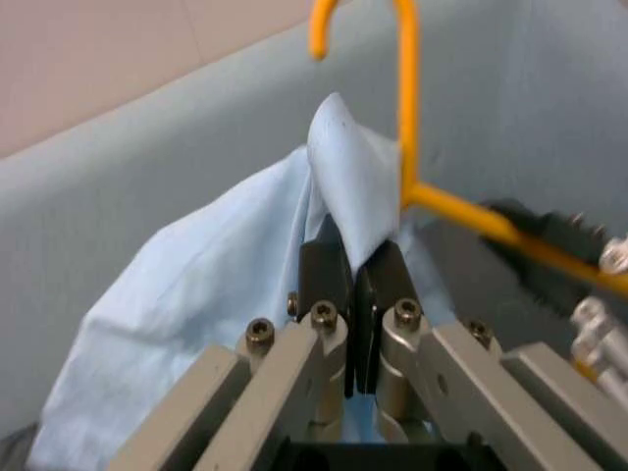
Operator: In terms of distance to the camera, which is greater: pixel x=558, y=259 or pixel x=430, y=148?
(A) pixel x=558, y=259 (B) pixel x=430, y=148
Robot: (B) pixel x=430, y=148
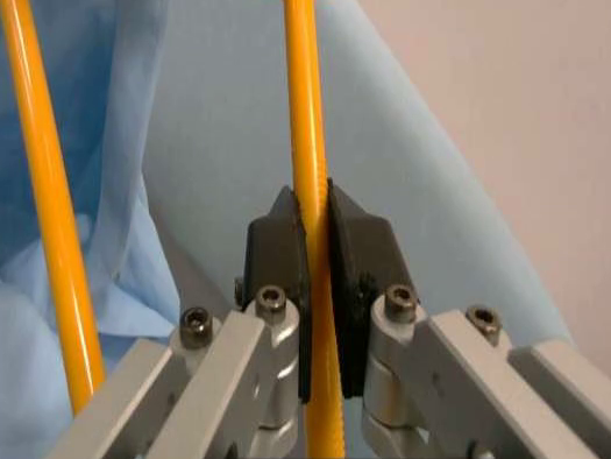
Operator: In terms of distance to the camera, which is greater: pixel x=320, y=238 or pixel x=281, y=169?
(A) pixel x=281, y=169 (B) pixel x=320, y=238
Robot: (A) pixel x=281, y=169
